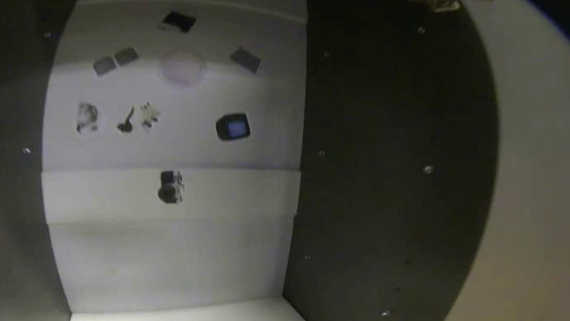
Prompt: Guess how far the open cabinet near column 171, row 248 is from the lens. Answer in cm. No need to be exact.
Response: I'd say 31cm.

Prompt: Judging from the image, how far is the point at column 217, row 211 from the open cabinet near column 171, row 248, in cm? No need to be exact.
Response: Approximately 9cm.

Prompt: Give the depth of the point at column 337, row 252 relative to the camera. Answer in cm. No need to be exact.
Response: Approximately 32cm.

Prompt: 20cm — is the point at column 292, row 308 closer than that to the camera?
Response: No

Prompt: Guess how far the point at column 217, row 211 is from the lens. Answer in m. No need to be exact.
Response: 0.34m or so.

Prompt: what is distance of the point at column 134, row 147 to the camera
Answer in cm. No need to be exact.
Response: Maybe 28cm.

